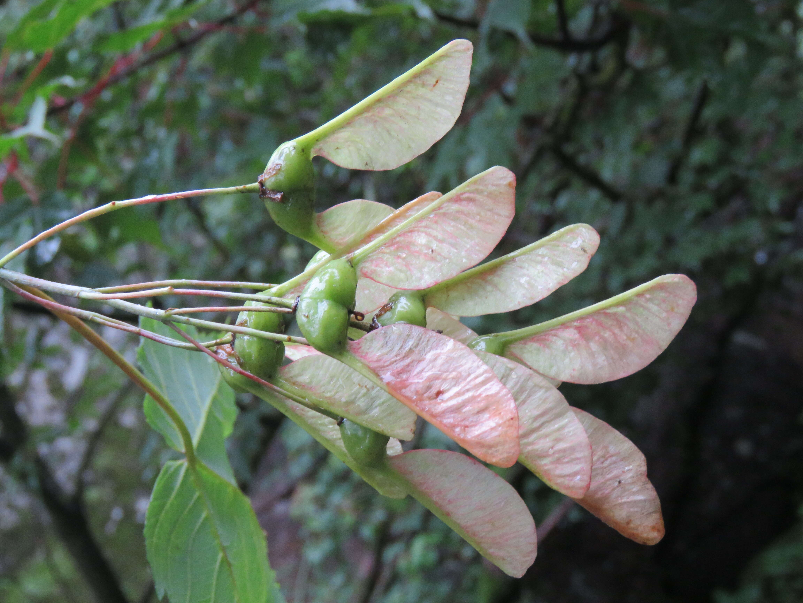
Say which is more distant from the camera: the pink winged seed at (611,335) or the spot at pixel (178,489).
the spot at pixel (178,489)

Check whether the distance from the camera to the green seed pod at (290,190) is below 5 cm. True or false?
false

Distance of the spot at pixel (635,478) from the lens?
11 cm

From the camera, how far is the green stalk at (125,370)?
12 cm

